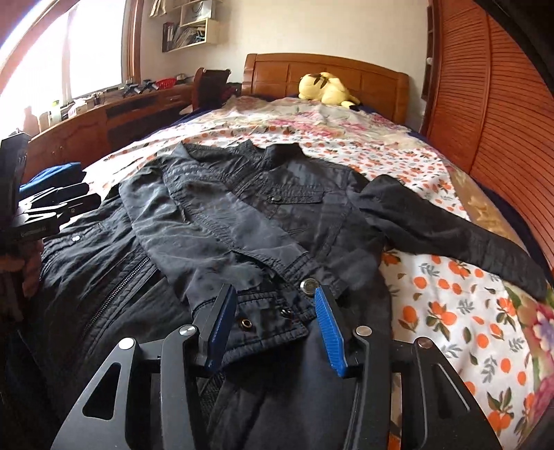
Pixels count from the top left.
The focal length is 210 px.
What's the depth of the point at x=233, y=346 in this frame, in inches? Roughly is fine. 5 inches
What distance separates the point at x=276, y=290 from the camera, in inches? Roughly is fine. 7 inches
Estimate how far from the lens the point @ x=263, y=312 is. In inches, please. Roughly is fine. 6 inches
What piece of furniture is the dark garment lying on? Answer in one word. Bed
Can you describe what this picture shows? A bedroom where a dark garment is spread out on a bed with a floral cover, with black gripper arms with blue tips in the foreground, a yellow plush-looking object near the headboard and wooden furniture around.
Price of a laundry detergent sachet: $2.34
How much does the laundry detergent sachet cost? The laundry detergent sachet costs $2.34.
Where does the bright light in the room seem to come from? It comes from the bright window on the left.
